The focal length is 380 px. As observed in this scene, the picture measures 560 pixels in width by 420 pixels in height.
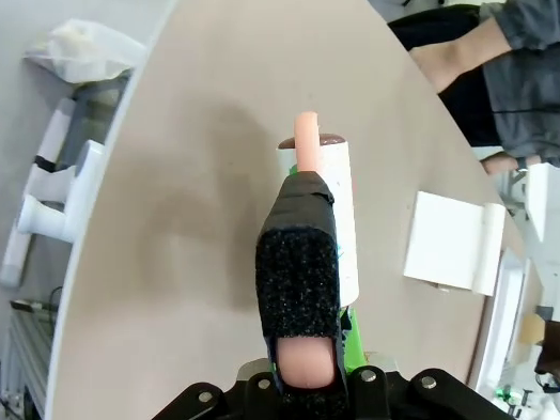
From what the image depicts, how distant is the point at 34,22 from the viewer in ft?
2.59

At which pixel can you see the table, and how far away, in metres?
(189, 175), 0.221 metres

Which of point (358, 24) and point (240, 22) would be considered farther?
point (358, 24)

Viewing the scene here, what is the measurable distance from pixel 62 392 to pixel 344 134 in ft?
0.94

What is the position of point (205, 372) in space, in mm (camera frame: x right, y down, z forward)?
(-49, 106, 234)

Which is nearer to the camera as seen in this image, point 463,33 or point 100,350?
point 100,350

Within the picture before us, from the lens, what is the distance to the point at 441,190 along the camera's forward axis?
1.626 feet

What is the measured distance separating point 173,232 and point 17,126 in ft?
2.83

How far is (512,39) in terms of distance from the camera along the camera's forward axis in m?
0.52

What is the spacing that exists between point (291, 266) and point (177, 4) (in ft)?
0.63

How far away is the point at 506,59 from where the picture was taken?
0.57 meters

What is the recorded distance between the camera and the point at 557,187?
3421mm

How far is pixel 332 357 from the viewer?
9.2 cm

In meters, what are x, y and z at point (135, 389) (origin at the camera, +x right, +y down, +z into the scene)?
(-0.086, 0.103, 0.198)

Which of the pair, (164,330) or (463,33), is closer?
(164,330)

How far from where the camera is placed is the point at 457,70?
60.1 centimetres

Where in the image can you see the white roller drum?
[345, 215]

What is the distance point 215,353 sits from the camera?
0.24 m

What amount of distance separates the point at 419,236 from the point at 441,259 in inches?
1.48
